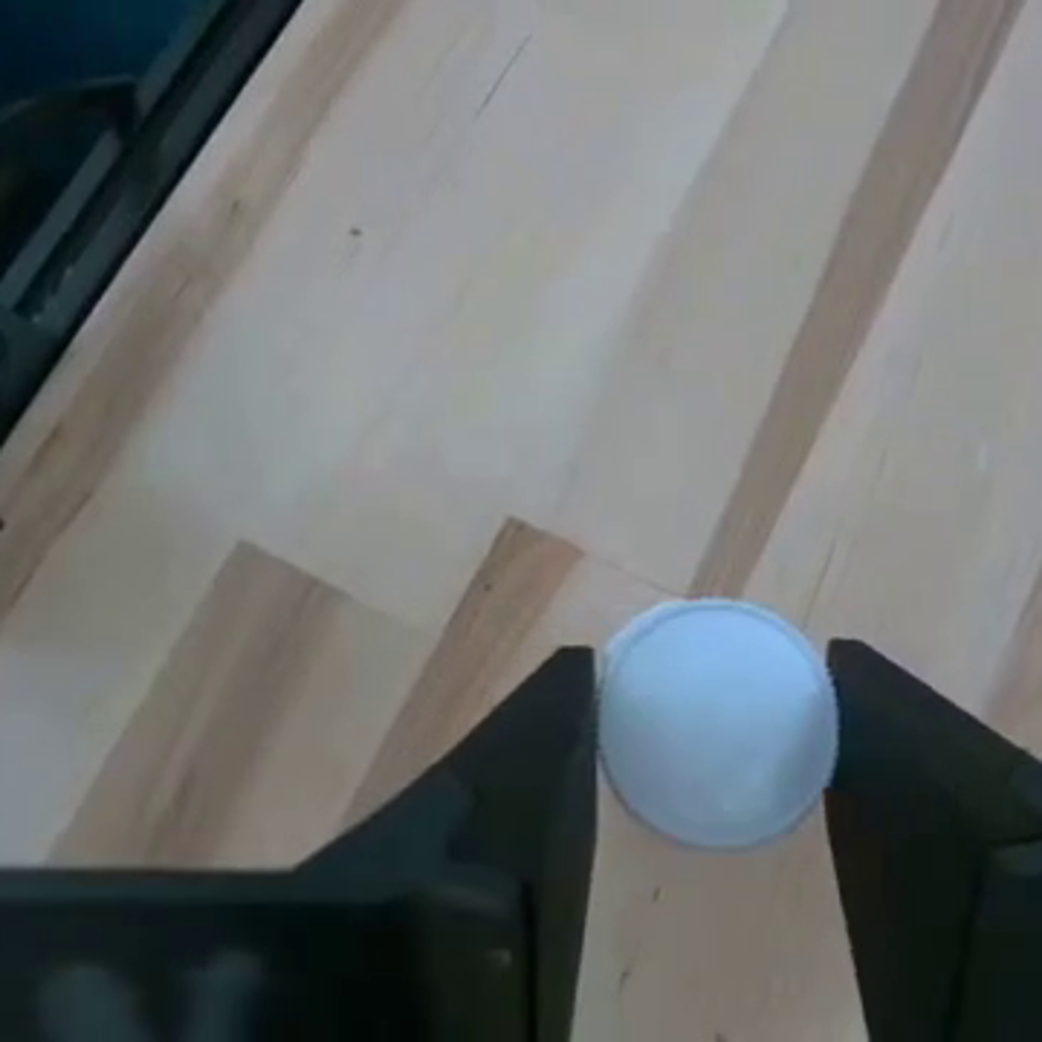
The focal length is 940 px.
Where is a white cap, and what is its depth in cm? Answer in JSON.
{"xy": [716, 722], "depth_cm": 9.6}
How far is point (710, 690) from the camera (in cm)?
9.7
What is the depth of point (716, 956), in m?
0.15
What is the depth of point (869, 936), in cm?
8.3
